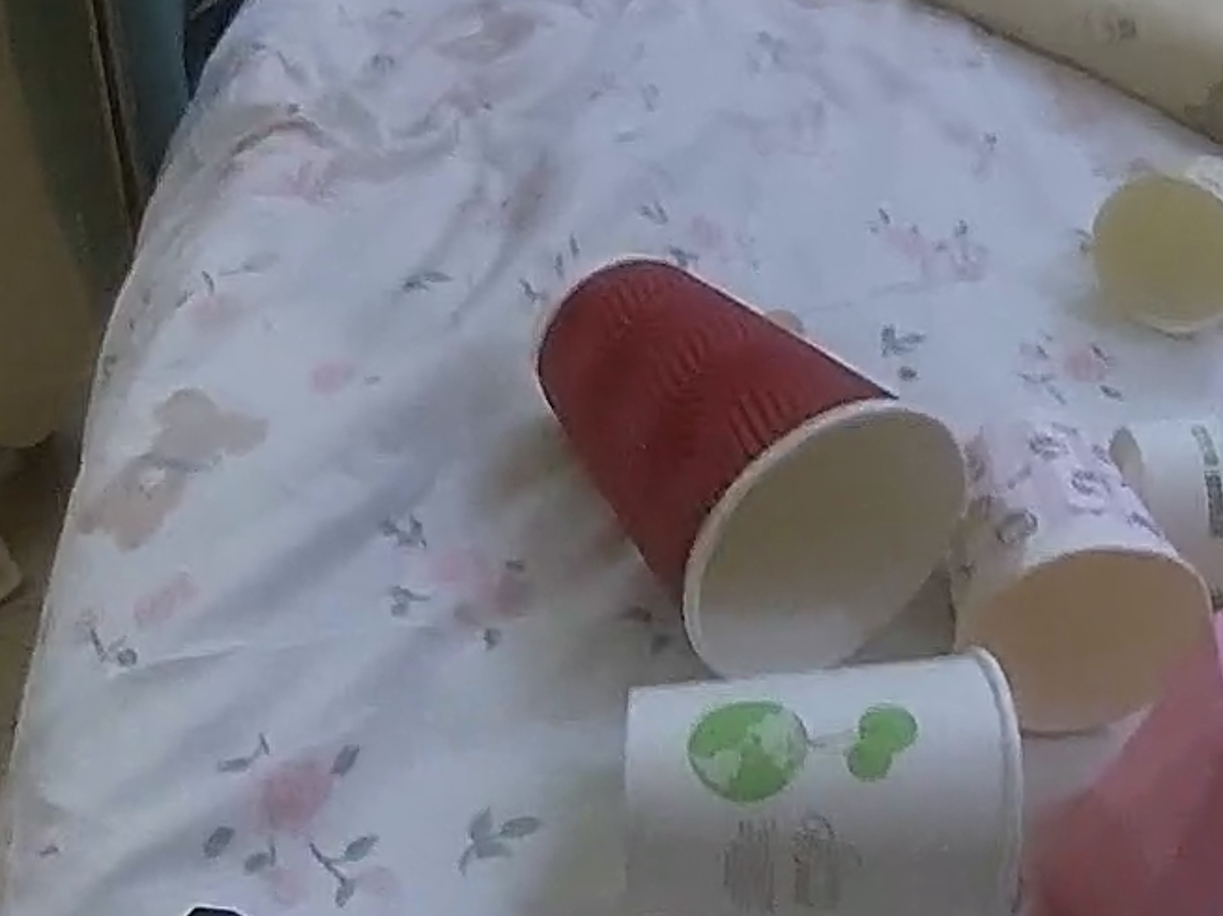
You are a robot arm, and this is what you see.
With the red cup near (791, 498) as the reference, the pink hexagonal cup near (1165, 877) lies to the right in the picture.
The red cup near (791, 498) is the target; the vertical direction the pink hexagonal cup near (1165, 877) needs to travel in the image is up.
